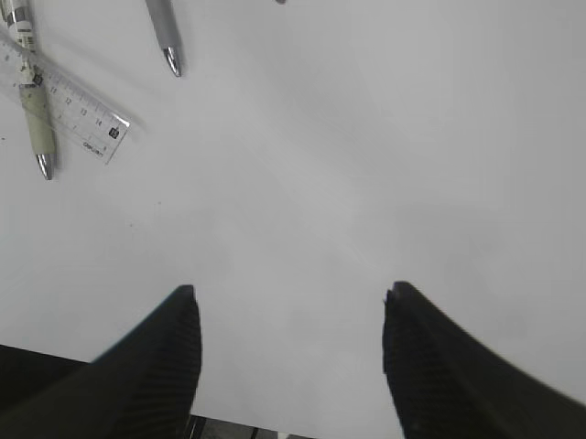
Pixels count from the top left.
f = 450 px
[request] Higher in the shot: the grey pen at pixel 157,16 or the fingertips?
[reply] The grey pen at pixel 157,16
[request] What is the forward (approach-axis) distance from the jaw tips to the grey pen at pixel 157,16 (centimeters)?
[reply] ~16.9 centimetres
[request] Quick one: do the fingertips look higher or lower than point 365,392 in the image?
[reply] Higher
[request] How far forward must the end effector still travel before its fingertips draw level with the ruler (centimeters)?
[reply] ~15.4 centimetres
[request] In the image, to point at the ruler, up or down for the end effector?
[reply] Up
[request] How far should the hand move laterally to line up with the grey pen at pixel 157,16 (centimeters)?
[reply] Left by 6.9 centimetres
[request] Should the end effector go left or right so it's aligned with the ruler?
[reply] Left
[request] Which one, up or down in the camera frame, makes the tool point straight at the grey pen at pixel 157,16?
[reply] Up
